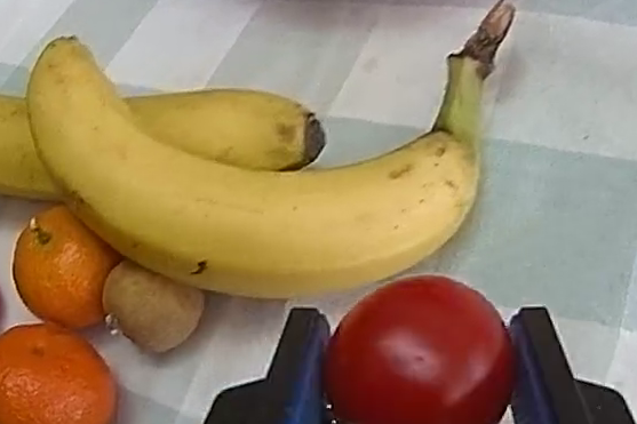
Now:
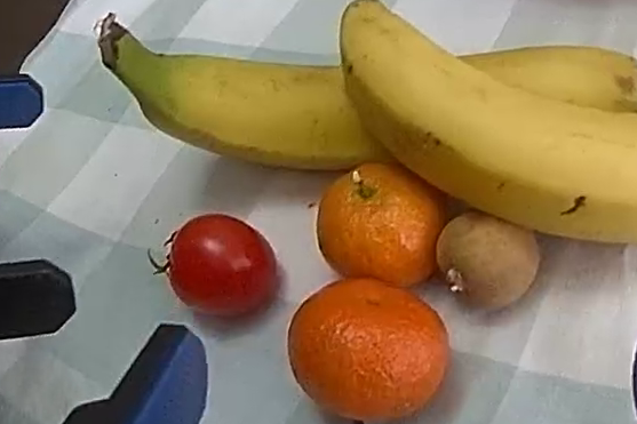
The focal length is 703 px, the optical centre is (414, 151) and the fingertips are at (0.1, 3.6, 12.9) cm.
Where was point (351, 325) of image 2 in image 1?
[11, 373]
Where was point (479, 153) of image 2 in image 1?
[113, 214]
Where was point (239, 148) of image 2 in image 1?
out of view
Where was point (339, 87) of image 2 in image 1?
[29, 130]
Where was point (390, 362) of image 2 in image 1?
[42, 410]
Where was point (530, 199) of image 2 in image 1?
[163, 259]
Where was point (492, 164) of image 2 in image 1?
[124, 224]
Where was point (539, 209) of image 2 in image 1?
[174, 268]
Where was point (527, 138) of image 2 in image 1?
[157, 201]
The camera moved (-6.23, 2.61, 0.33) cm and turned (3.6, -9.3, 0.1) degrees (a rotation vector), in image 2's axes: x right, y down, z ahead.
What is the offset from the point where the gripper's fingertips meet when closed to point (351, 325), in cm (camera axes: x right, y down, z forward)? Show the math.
In image 1: (11, 373)
Lens distortion: too large to triangulate
Depth ≈ 16.0 cm
Right of the camera ≈ -1.5 cm
Down from the camera ≈ 4.1 cm
From the fingertips = (right, down, depth) - fingertips = (-1.5, 4.1, 16.0) - (0.1, 3.6, 12.9) = (-1.6, 0.5, 3.1) cm
Between the fingers? no
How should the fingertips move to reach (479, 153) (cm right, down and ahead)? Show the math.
In image 1: (113, 214)
Lens distortion: too large to triangulate
Depth ≈ 16.8 cm
Right of the camera = (x - centre x) · depth / focal length = (479 - 414) · 16.8 / 703 = 1.6 cm
Down from the camera = (y - centre y) · depth / focal length = (153 - 151) · 16.8 / 703 = 0.0 cm
From the fingertips = (right, down, depth) - fingertips = (1.6, 0.0, 16.8) - (0.1, 3.6, 12.9) = (1.5, -3.6, 3.9) cm
Between the fingers? no
